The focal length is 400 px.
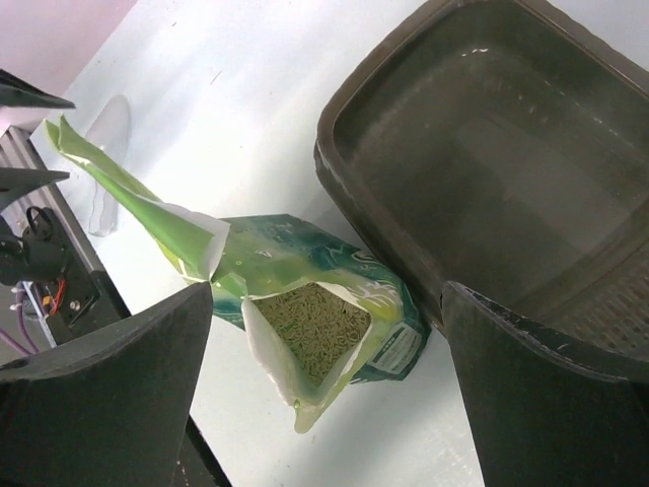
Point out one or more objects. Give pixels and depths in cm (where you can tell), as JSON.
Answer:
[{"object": "litter box", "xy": [487, 152], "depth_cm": 41.5}, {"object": "green bag", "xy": [390, 340]}]

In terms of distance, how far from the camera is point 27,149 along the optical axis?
0.701m

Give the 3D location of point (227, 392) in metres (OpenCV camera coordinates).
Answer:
(-0.124, 0.179, 0.483)

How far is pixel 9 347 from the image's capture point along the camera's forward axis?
62.6 centimetres

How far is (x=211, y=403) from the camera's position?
1.601 ft

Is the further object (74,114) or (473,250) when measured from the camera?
(74,114)

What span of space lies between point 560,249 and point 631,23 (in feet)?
0.782

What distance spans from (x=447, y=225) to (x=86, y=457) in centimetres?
38.8

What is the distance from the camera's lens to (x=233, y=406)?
47.7 centimetres

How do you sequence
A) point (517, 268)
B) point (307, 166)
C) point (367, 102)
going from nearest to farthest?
point (517, 268) → point (367, 102) → point (307, 166)

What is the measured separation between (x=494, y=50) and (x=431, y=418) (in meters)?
0.392

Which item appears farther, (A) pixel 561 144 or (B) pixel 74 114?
(B) pixel 74 114

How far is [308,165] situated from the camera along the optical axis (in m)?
0.494

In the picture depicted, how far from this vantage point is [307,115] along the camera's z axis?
1.658 ft

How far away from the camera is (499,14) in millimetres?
379

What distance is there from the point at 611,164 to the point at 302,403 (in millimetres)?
366

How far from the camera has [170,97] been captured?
59.7 centimetres

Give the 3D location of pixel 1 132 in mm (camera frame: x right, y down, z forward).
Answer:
(-607, -210, 727)
